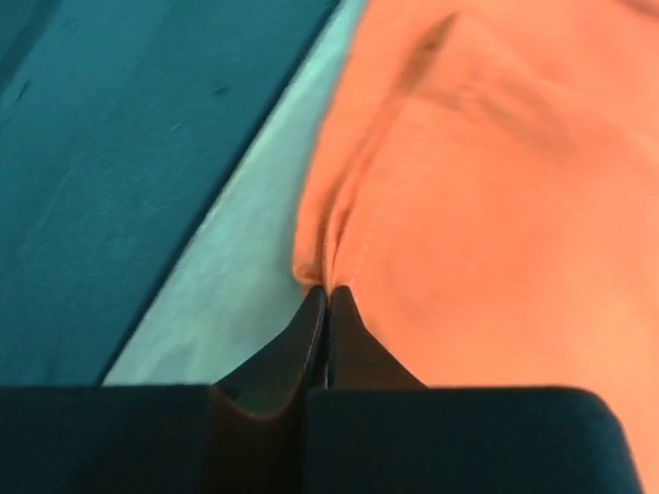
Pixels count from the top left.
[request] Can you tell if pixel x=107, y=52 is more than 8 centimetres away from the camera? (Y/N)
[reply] Y
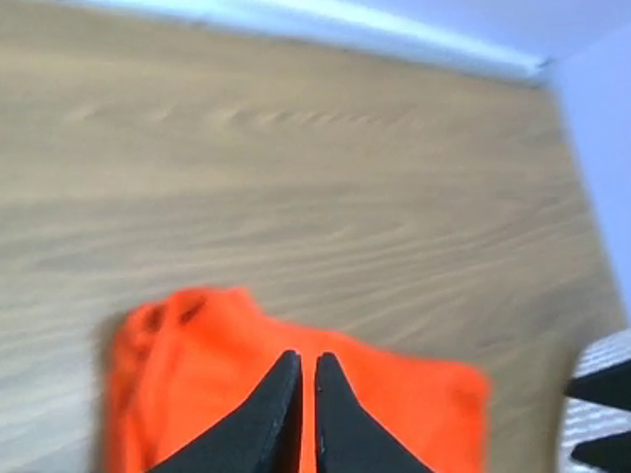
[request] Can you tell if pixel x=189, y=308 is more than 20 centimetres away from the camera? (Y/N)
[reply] Y
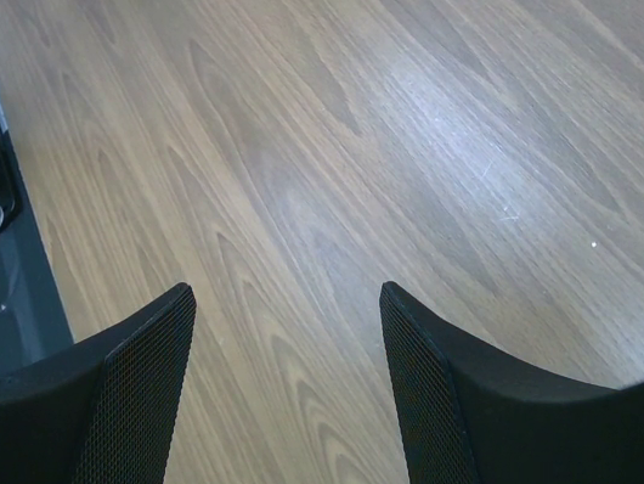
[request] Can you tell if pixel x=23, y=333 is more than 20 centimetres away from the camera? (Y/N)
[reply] Y
